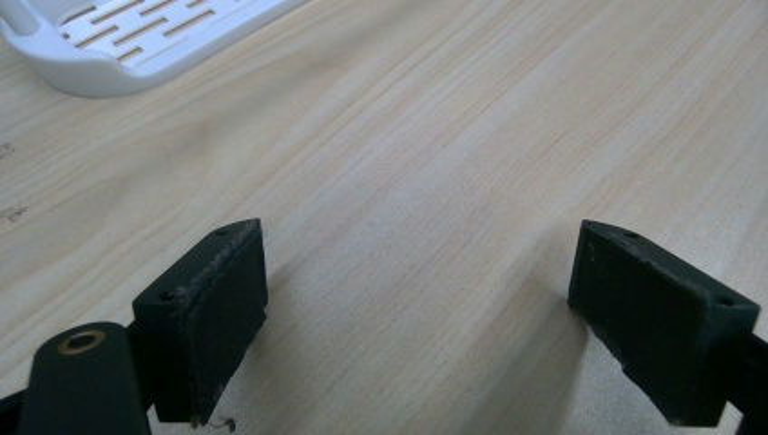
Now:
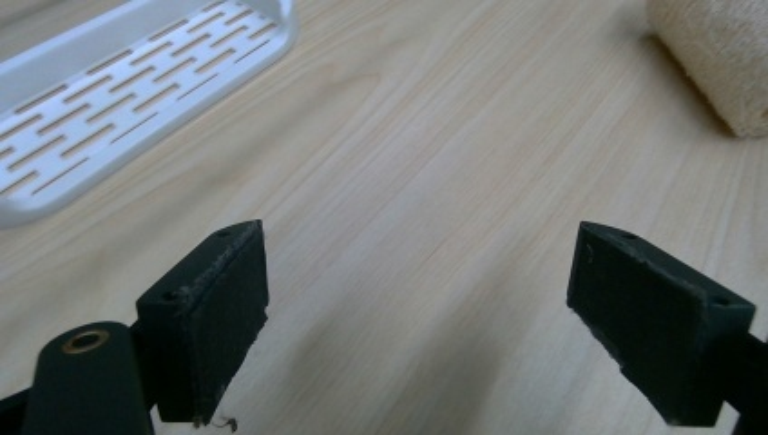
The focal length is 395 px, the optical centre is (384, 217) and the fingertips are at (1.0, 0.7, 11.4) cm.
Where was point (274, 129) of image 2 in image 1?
[376, 22]
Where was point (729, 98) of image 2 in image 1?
out of view
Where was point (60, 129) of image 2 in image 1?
[161, 12]
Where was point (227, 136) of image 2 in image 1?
[328, 26]
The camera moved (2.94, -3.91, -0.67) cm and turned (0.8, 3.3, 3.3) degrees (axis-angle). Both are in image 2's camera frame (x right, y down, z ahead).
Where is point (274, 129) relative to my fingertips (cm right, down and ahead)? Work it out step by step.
Match in image 1: (376, 22)
Lens distortion: small
Corrected for the turn = (376, 22) rotated by (-0.8, -3.3, -3.3) degrees = (342, 30)
Parallax in y = 30 - 129 = -99 px
Pixels from centre = 30 - 217 = -187 px
Depth = (focal length · move down - pixels from centre · move ahead) / parallax = (395 · (-3.91) - (-187) · (-0.67)) / (-99) = (-1544.45 - 125.29) / (-99) = -1669.74 / (-99) = 16.9 cm
Right of the camera = (x - centre x) · depth / focal length = (274 - 384) · 16.9 / 395 = -4.7 cm
Down from the camera = (y - centre y) · depth / focal length = (129 - 217) · 16.9 / 395 = -3.8 cm
From the fingertips = (right, down, depth) - fingertips = (-4.7, -3.8, 16.9) - (1.0, 0.7, 11.4) = (-5.7, -4.5, 5.5) cm
Between the fingers? no
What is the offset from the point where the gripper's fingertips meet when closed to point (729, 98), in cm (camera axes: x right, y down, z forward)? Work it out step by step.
Match in image 1: out of view, so can't triangulate
Depth by eye ≈ 16.2 cm
Right of the camera ≈ 14.3 cm
Down from the camera ≈ -4.9 cm
From the fingertips = (right, down, depth) - fingertips = (14.3, -4.9, 16.2) - (1.0, 0.7, 11.4) = (13.3, -5.6, 4.8) cm
Between the fingers? no
